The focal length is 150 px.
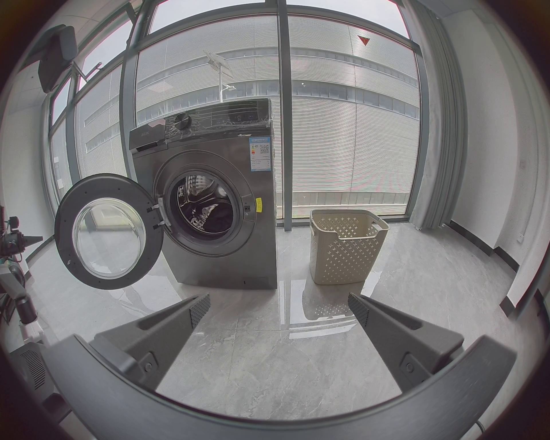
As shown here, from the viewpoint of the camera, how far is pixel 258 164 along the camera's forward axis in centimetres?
47.3

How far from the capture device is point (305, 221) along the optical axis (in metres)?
1.404

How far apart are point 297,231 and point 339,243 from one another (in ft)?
2.330

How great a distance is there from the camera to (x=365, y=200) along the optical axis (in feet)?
4.568

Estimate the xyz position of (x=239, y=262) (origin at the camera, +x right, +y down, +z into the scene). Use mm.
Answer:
(-168, 197, 661)

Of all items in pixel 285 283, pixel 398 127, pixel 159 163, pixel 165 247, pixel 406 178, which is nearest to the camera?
pixel 159 163

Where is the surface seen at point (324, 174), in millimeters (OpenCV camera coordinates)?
(441, -413, 1268)

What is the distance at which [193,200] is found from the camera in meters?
0.583

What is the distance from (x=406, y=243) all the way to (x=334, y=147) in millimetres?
1068

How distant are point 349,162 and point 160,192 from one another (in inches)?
55.08

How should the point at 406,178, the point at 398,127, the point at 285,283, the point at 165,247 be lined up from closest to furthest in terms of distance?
1. the point at 165,247
2. the point at 285,283
3. the point at 398,127
4. the point at 406,178

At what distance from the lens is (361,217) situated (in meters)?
0.825

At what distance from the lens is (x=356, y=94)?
924 millimetres

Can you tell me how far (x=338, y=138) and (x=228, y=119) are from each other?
1.064 m

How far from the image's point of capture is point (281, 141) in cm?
105.4

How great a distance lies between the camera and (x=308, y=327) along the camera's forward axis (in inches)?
21.83

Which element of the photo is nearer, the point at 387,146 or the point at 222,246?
the point at 222,246

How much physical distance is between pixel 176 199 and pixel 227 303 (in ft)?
1.809

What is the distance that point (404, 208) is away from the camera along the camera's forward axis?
4.709ft

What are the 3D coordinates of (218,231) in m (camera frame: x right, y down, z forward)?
(-0.256, 0.049, 0.639)

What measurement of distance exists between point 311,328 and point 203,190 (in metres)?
0.743

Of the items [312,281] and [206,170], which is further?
[312,281]

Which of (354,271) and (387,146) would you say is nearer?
(354,271)
